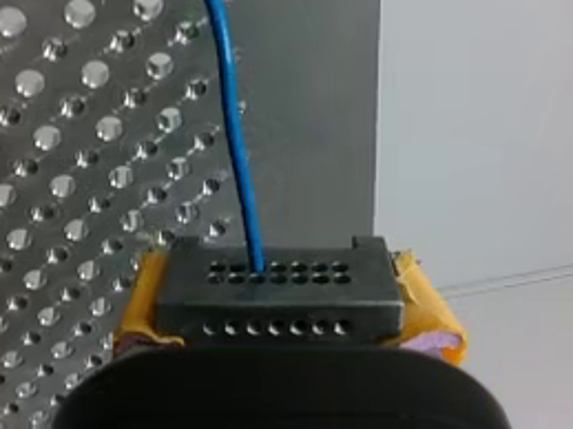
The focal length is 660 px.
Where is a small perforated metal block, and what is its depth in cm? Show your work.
Location: (324, 297)
Edges: (159, 292), (398, 289)
Apparent size = √((398 − 159)² + (292 − 289)²) = 239 px
Physical size ≈ 4.1 cm
Distance from the camera = focal length × physical size ÷ apparent size = 660 × 4.1 ÷ 239 = 11.3 cm
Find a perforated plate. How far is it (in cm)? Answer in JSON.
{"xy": [9, 155], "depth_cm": 22.1}
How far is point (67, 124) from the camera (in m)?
0.218
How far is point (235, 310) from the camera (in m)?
0.109
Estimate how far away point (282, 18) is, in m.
0.209
